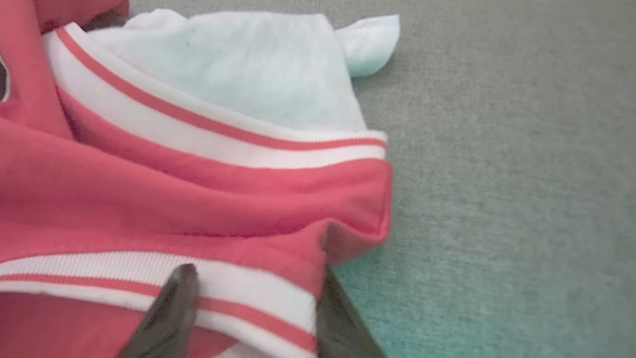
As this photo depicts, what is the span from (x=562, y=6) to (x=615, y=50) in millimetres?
41

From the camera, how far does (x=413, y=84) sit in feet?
0.553

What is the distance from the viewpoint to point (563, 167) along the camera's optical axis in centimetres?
13.7

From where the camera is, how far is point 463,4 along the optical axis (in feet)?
0.723

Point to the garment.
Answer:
[56, 189]

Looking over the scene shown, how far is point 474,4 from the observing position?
221 mm

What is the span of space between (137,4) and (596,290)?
242 millimetres

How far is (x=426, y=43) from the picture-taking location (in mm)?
192

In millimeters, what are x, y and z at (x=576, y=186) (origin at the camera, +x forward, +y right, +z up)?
(133, 77, -3)

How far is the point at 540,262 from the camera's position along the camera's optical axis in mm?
112

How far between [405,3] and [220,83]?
0.359 feet

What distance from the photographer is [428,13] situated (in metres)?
0.213

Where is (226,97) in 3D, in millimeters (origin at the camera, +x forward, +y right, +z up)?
(166, -39, 34)

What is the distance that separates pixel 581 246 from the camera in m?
0.118
